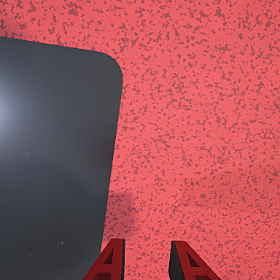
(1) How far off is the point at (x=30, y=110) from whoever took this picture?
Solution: 0.121 m
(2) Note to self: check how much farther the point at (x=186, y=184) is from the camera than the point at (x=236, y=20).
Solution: 0.022 m
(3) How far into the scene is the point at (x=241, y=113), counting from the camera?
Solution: 0.132 m
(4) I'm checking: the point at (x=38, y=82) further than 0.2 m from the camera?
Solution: No
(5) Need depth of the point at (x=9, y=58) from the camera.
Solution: 0.113 m
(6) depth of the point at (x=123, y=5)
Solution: 0.112 m
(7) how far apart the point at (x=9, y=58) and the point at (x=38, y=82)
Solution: 0.019 m
